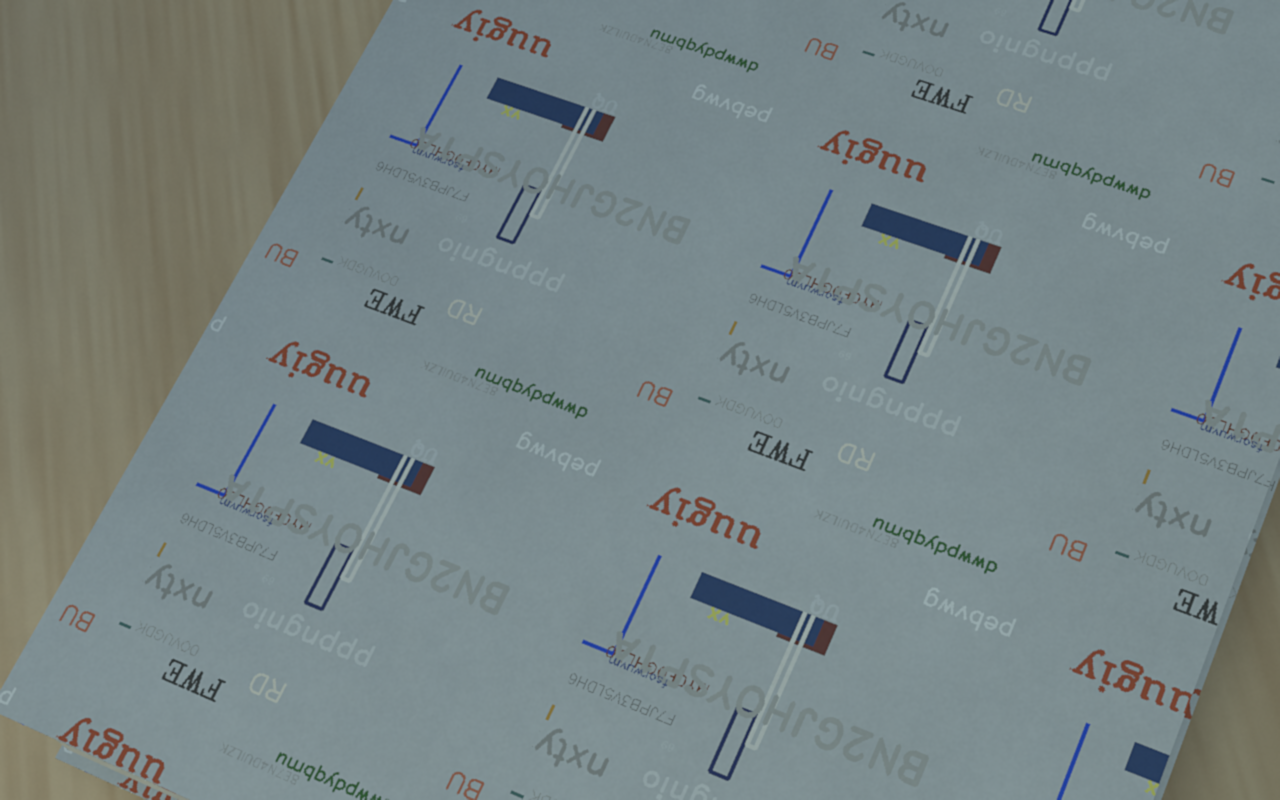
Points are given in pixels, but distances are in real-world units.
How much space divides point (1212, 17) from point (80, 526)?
0.680 feet

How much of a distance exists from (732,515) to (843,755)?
1.59 inches

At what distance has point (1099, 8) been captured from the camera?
0.36m

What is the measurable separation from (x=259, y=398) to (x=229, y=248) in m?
0.06

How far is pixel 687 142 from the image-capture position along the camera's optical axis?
36.1cm

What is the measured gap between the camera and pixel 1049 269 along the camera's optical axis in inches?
13.57

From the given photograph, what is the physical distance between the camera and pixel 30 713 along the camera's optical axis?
333 millimetres

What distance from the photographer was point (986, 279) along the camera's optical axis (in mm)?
345

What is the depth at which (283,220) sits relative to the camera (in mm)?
364

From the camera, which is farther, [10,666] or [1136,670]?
[10,666]

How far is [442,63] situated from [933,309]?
94mm

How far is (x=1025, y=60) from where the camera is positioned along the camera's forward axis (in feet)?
1.18

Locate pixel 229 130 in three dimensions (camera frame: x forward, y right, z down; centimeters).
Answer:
(40.7, -7.6, -5.0)

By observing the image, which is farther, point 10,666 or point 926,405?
point 10,666

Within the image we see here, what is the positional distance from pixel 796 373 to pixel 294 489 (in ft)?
0.26

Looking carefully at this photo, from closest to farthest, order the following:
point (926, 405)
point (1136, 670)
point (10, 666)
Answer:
point (1136, 670) < point (926, 405) < point (10, 666)

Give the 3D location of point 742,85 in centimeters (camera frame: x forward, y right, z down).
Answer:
(36.4, 1.7, -5.2)

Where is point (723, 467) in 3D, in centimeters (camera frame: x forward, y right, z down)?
(33.7, 1.3, 1.0)

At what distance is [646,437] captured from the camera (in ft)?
1.12

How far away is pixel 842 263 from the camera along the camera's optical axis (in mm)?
349

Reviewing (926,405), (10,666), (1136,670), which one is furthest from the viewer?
(10,666)

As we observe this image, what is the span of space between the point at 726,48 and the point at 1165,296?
0.08 meters
